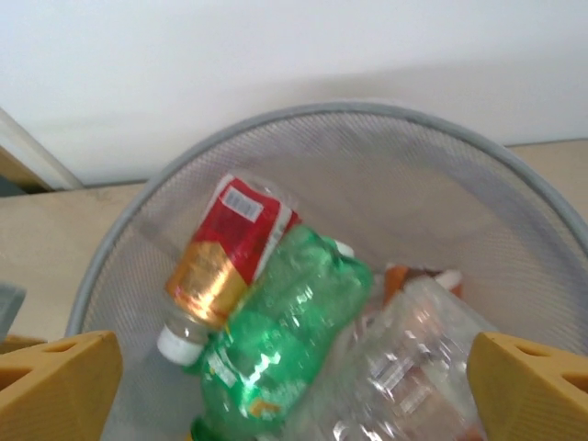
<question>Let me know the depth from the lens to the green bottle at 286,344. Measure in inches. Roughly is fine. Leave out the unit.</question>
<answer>8</answer>
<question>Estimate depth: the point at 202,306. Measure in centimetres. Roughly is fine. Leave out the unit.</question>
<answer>22</answer>
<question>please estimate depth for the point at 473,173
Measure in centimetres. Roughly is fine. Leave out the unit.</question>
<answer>21</answer>
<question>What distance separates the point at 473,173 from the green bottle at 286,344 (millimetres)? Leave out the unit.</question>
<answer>147</answer>
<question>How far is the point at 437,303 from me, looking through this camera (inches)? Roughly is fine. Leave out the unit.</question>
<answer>7</answer>
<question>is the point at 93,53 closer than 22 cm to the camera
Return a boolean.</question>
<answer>False</answer>
